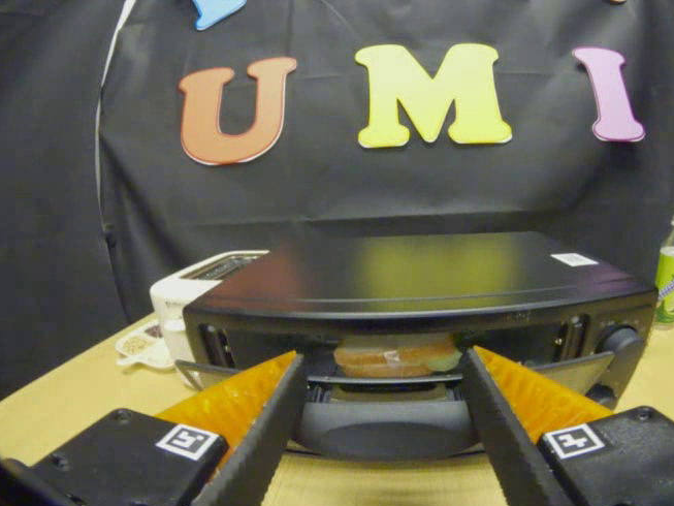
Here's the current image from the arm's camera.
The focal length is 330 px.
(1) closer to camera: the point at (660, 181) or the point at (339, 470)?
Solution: point at (339, 470)
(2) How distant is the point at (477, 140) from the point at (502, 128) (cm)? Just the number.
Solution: 7.4
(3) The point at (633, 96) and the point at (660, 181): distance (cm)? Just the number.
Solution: 28.0
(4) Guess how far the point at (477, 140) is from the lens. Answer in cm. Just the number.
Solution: 67.1
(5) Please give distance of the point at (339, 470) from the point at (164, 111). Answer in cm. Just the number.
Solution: 96.5
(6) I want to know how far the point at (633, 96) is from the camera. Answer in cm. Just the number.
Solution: 50.8
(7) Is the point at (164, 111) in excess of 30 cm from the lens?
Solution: yes
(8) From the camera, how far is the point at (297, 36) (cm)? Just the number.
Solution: 68.9
